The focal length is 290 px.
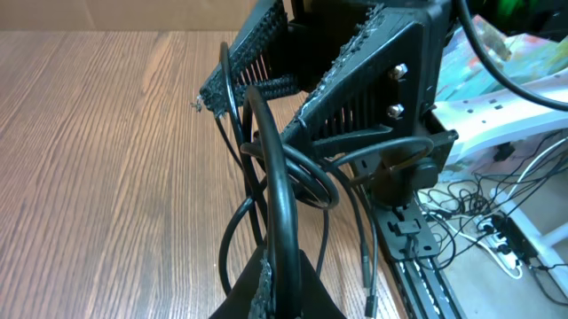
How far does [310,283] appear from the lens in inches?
2.70

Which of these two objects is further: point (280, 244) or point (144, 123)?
point (144, 123)

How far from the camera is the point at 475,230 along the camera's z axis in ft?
4.470

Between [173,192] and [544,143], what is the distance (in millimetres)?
1570

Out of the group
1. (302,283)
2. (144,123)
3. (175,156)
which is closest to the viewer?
(302,283)

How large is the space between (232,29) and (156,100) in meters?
0.324

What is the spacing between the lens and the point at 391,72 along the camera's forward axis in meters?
0.125

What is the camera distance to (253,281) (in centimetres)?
6.9

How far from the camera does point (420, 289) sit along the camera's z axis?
0.348 metres

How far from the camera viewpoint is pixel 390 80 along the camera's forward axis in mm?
128

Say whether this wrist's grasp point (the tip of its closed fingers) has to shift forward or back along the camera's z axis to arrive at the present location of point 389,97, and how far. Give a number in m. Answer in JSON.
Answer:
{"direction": "forward", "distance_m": 0.039}

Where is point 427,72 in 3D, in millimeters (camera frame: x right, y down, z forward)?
(66, -41, 133)

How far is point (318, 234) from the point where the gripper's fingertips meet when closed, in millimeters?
320

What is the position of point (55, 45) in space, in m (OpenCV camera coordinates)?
(-0.522, -0.260, 0.649)

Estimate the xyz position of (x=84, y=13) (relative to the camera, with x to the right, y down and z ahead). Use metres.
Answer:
(-0.473, -0.346, 0.674)

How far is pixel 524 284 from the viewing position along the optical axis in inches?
48.61

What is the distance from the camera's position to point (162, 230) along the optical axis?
1.270 ft

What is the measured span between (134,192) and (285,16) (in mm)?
356

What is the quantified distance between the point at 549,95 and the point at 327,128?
33.3 cm

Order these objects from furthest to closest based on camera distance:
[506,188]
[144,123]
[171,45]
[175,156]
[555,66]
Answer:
[506,188]
[555,66]
[171,45]
[144,123]
[175,156]

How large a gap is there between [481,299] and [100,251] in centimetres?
140.4

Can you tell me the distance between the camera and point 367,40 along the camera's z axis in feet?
0.390

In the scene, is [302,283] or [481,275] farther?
[481,275]

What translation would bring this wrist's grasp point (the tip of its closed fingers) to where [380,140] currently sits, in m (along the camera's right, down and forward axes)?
(0.049, -0.043, 0.049)

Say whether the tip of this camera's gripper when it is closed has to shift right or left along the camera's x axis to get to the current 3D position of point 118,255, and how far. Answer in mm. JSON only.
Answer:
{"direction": "left", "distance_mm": 209}

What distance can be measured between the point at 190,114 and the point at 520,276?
5.015 ft

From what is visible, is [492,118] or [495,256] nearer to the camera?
[492,118]
